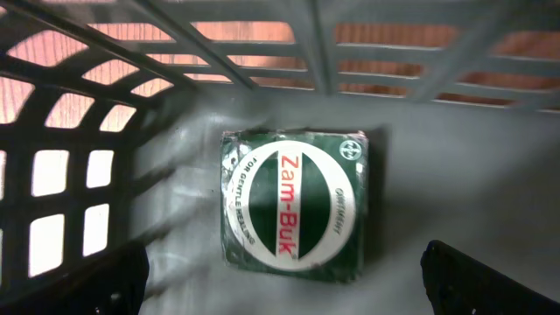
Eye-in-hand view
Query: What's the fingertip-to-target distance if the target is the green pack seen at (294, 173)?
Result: Approximately 4.2 cm.
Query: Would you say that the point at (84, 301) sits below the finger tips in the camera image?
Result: Yes.
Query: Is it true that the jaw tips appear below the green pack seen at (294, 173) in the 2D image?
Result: Yes.
